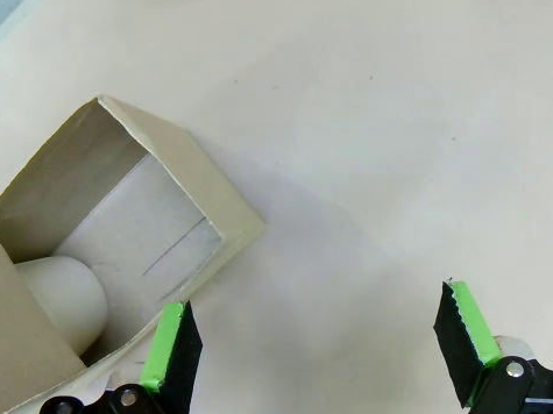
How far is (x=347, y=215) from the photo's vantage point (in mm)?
238

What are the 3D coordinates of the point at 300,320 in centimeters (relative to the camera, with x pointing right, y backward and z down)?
(1.4, -24.0, 6.6)

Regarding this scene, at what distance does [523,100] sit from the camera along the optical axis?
0.22 metres

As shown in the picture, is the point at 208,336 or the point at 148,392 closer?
the point at 148,392

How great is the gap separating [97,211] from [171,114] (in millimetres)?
81

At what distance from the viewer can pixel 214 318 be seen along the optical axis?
0.817 ft

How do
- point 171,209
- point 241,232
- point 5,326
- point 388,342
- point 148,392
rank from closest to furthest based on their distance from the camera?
point 148,392, point 5,326, point 241,232, point 388,342, point 171,209

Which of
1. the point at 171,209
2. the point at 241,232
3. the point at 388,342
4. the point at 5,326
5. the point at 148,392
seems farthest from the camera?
the point at 171,209

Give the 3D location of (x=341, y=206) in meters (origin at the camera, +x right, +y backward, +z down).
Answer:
(0.037, -0.238, 0.000)

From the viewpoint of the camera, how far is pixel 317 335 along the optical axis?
0.781ft

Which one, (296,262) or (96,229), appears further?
(96,229)

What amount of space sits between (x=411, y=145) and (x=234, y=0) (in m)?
0.15

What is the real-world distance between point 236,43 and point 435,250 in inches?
6.89

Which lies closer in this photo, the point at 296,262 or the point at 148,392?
the point at 148,392

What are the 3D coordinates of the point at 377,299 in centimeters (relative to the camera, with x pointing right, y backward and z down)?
(5.8, -23.3, 5.3)

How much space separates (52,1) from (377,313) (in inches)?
13.21

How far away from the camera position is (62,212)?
0.766ft

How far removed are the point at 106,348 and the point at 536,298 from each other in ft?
0.91

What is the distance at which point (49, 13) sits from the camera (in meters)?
0.28

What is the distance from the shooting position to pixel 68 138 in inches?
7.12

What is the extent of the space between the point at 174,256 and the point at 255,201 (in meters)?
0.06

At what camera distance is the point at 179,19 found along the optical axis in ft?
0.86

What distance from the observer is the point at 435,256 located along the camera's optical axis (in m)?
0.23
